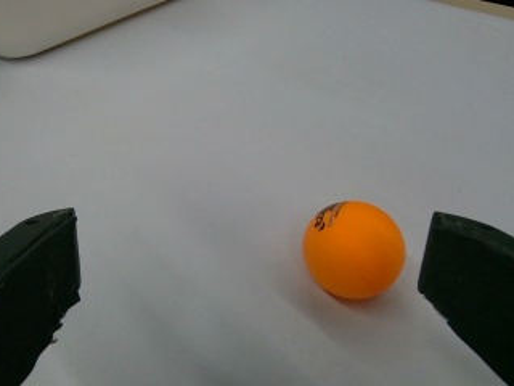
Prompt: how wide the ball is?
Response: 3.9 cm

